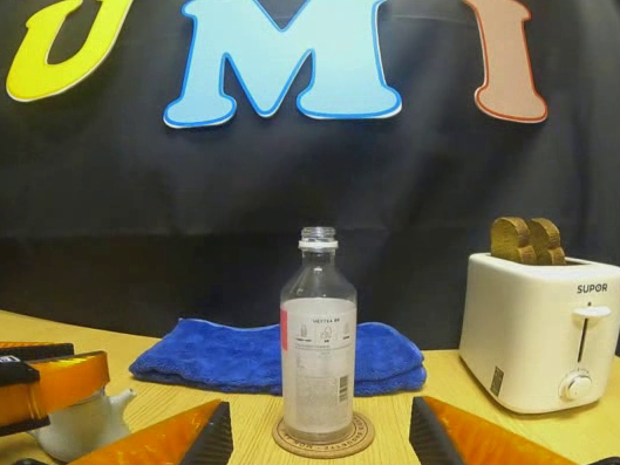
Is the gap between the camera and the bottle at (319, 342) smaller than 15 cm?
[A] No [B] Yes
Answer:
A
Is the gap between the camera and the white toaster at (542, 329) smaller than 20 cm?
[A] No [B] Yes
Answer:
A
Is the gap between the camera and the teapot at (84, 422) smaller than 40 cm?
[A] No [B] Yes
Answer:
B
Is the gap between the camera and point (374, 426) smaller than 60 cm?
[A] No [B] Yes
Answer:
B
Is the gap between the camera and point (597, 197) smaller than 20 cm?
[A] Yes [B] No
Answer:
B
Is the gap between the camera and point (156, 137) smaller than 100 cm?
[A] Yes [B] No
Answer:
A
